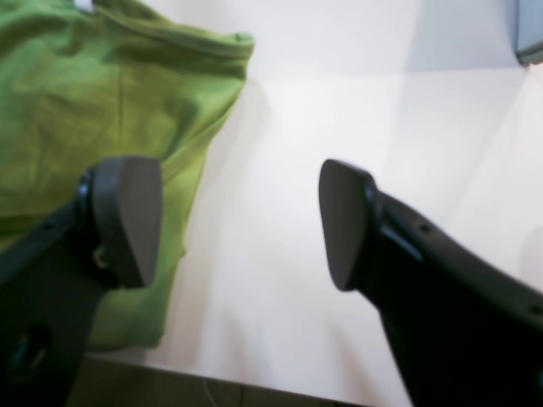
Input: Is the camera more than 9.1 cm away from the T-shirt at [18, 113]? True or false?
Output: True
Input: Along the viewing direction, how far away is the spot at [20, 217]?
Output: 16.6 cm
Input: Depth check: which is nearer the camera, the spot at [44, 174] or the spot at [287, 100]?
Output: The spot at [44, 174]
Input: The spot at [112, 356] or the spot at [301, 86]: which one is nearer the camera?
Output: The spot at [112, 356]
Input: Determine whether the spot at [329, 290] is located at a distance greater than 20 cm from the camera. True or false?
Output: True
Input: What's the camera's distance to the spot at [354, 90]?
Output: 28.0 cm
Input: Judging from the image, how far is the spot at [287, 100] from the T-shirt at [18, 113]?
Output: 18.4 cm
